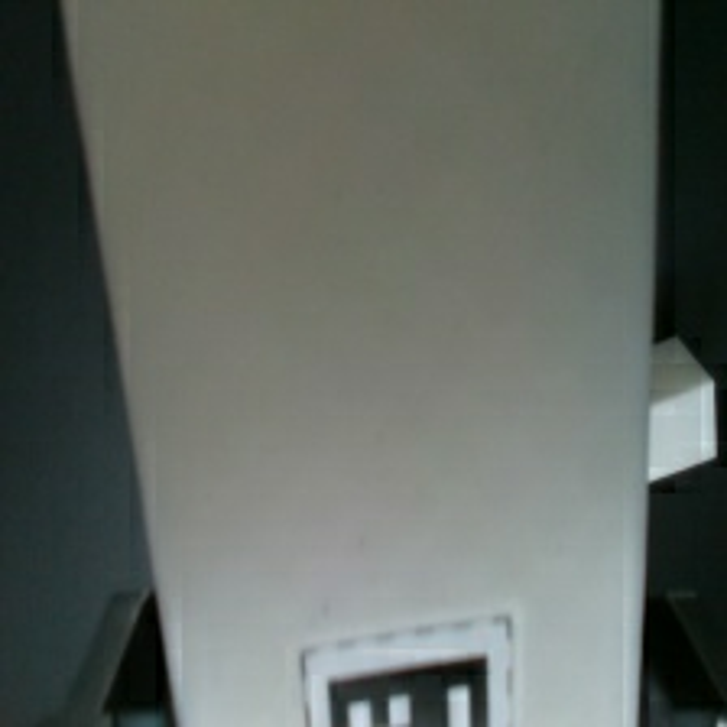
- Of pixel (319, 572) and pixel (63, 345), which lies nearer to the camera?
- pixel (319, 572)
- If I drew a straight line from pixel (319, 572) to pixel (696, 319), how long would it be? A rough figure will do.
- around 24 cm
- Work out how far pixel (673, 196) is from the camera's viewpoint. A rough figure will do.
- around 22 cm
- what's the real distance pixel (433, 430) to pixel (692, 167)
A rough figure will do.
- around 22 cm
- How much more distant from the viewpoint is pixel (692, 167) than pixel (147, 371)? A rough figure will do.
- around 17 cm
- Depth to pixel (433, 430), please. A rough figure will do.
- around 5 cm
